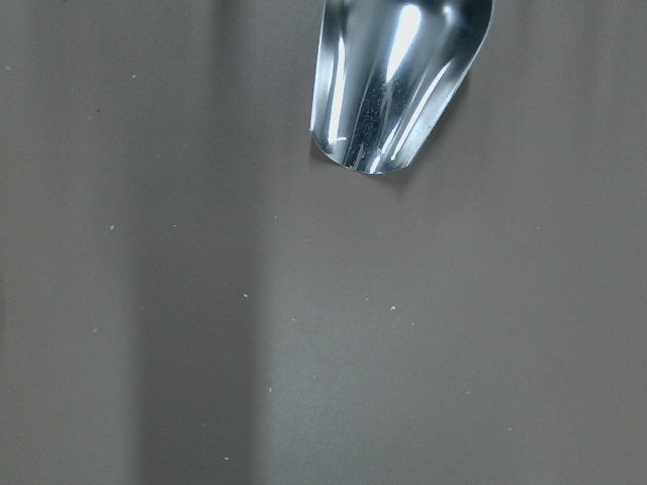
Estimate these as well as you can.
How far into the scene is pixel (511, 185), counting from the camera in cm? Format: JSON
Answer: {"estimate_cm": 31.7}
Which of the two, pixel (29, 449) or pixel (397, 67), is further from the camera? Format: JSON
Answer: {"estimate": "pixel (29, 449)"}
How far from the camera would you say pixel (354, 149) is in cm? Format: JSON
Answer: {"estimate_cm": 30.4}
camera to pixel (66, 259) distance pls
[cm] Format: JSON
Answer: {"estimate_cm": 32.3}
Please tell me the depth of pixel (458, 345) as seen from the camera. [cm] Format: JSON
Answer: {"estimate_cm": 32.7}
